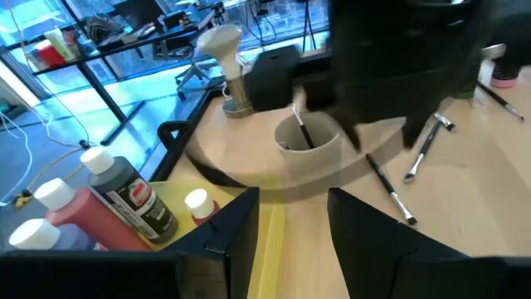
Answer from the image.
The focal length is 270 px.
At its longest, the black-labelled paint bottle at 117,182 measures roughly 0.16 metres.
